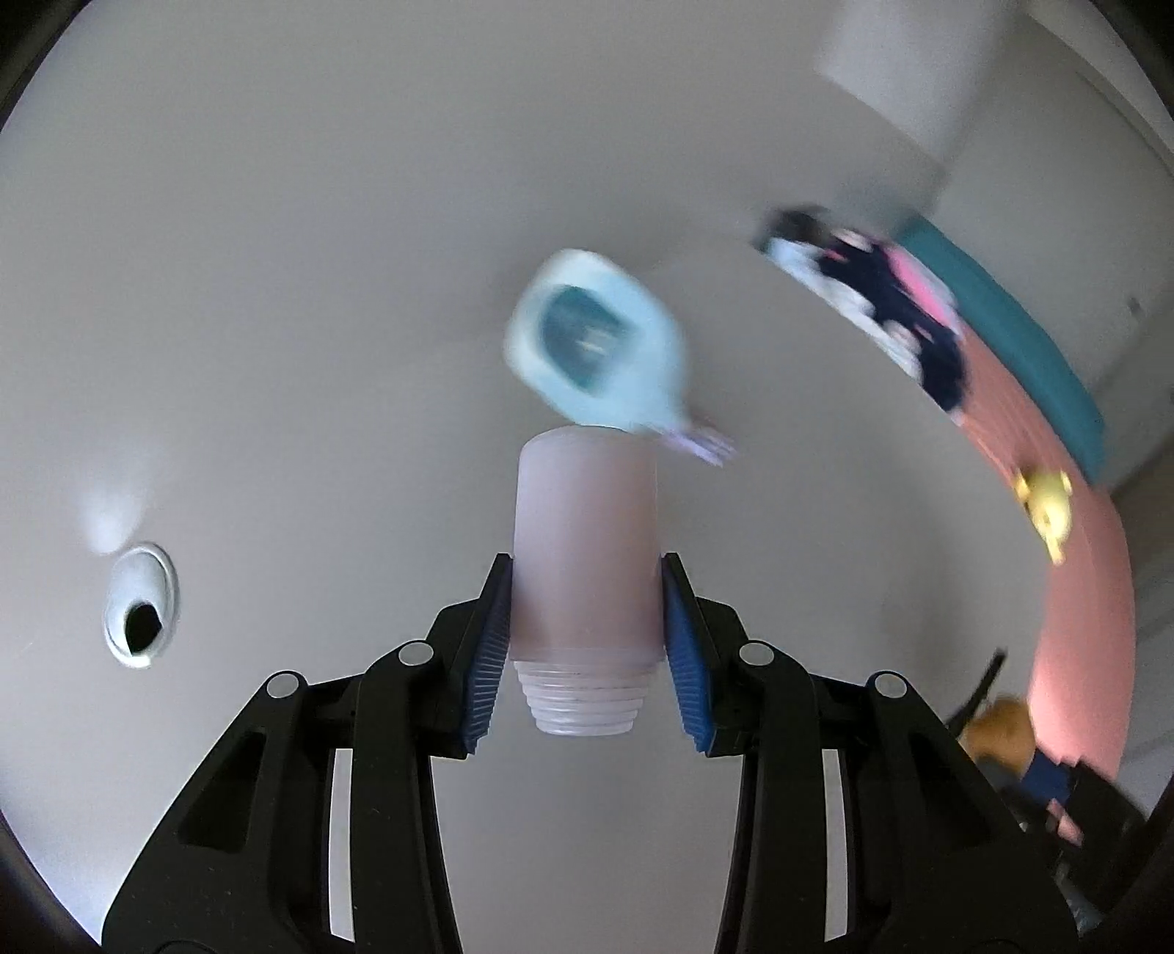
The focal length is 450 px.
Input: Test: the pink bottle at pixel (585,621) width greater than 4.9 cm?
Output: no
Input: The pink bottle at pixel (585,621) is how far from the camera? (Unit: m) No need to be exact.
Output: 0.10 m
